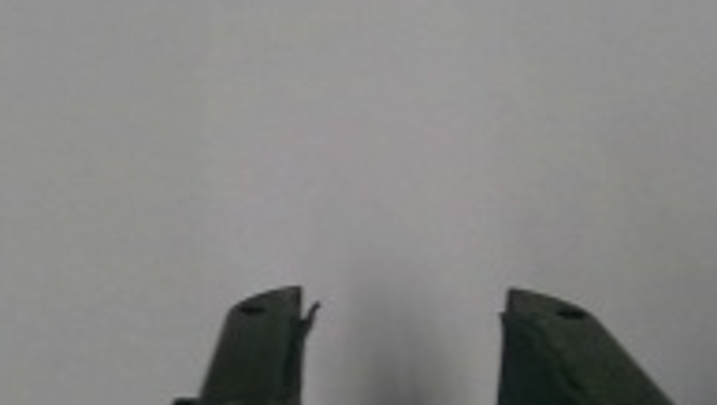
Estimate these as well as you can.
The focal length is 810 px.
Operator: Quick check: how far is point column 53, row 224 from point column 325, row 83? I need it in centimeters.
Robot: 5.6 centimeters.
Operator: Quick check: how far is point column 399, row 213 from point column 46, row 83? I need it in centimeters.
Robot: 7.4 centimeters.
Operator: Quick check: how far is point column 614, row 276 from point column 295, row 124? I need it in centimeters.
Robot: 6.2 centimeters.
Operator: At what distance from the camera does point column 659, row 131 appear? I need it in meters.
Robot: 0.146 meters.
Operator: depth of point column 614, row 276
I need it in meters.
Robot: 0.135 meters.
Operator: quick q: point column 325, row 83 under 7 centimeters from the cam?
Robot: No.
